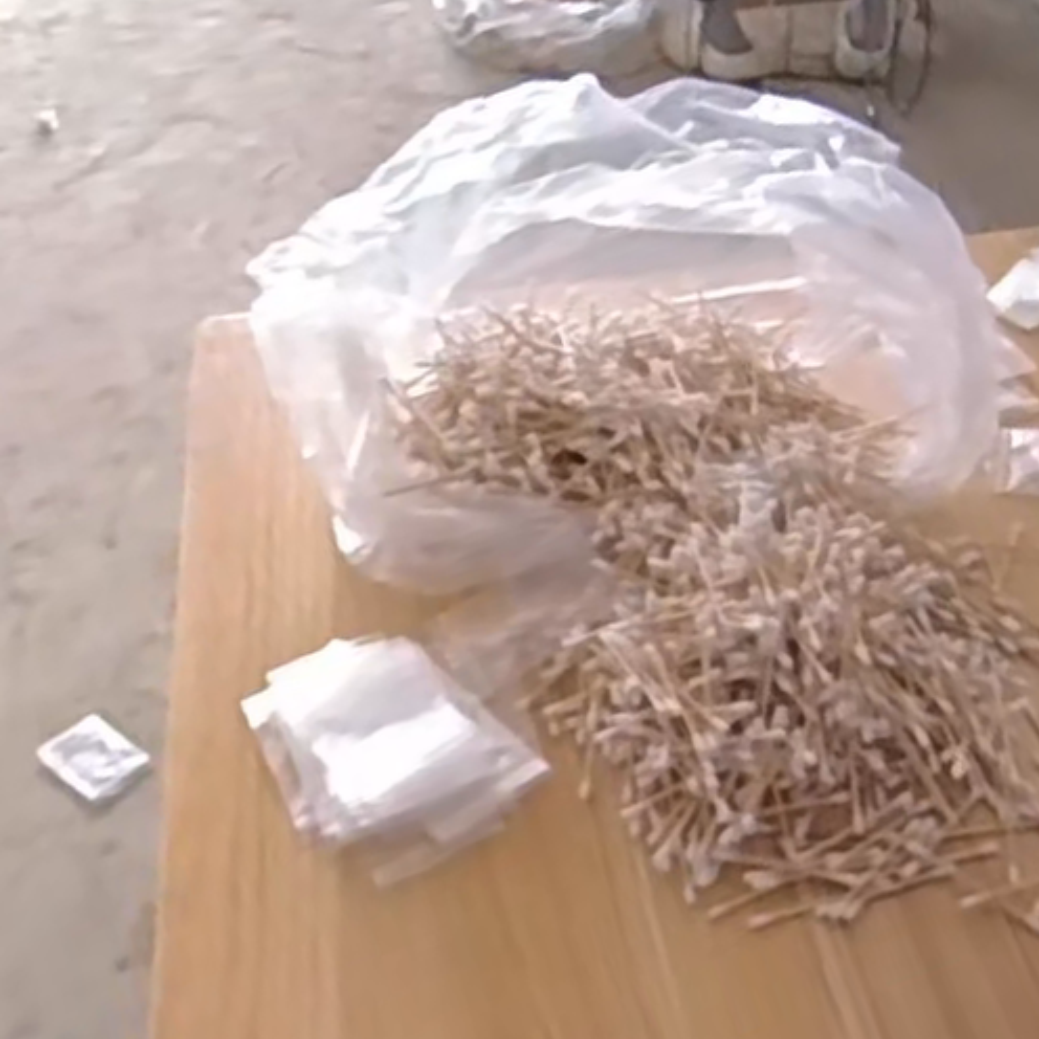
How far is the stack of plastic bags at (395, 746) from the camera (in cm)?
72.4
